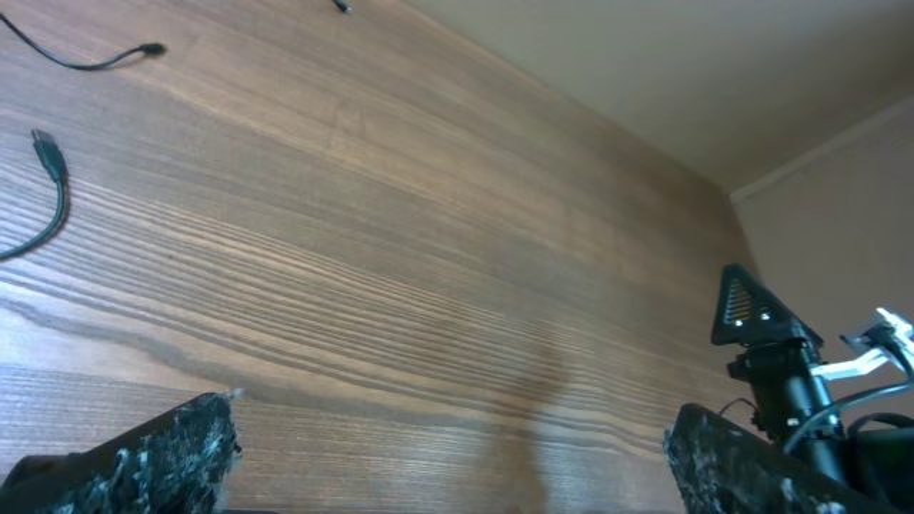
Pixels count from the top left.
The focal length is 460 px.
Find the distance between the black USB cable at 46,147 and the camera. 36.8 cm
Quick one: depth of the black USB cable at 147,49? 45.7 cm
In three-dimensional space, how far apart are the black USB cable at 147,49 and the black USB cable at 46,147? 15.1 cm
